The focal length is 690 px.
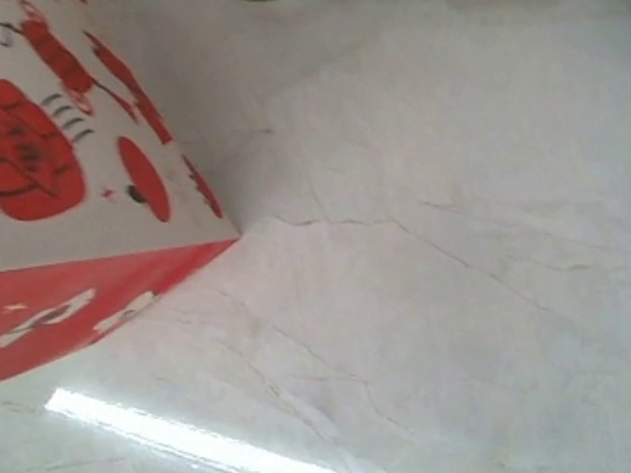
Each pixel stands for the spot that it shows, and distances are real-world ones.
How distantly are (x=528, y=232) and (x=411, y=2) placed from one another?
134 mm

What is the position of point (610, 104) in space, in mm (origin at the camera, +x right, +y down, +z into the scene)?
(148, -66, 339)

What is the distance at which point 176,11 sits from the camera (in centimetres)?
37.9

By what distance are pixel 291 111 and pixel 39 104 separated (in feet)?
0.556

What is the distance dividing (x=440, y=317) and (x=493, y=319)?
2.6 cm

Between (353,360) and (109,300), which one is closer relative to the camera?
(109,300)

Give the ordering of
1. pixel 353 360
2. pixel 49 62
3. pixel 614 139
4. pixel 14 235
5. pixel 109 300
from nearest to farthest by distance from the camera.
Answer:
1. pixel 14 235
2. pixel 49 62
3. pixel 109 300
4. pixel 614 139
5. pixel 353 360

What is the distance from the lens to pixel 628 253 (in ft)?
1.118

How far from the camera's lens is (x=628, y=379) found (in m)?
0.344

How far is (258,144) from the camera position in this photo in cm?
37.4

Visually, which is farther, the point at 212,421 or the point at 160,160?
the point at 212,421

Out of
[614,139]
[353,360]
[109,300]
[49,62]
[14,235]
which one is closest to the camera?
[14,235]

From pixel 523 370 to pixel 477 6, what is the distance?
18.8 cm

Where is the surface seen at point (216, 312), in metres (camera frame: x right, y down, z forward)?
(-0.054, 0.041, 0.382)

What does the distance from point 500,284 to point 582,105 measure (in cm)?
9.9

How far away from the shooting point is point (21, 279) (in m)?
0.181

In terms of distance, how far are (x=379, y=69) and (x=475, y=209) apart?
0.292 ft

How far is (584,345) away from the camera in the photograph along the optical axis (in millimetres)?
347

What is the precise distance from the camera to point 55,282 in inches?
8.09

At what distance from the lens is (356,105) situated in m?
0.363

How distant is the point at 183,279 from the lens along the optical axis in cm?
36.7

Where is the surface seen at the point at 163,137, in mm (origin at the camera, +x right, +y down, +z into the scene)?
(-74, -48, 333)

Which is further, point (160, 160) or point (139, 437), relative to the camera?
point (139, 437)
